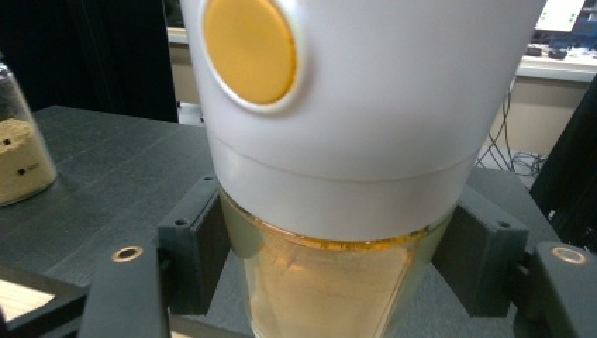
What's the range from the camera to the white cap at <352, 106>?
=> 2 inches
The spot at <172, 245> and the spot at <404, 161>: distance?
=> 2 inches
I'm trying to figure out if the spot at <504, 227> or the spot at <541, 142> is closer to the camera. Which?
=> the spot at <504, 227>
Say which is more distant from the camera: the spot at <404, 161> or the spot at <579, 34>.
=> the spot at <579, 34>
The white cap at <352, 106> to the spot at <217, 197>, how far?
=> 2 inches
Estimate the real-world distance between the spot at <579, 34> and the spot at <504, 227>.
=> 78 inches
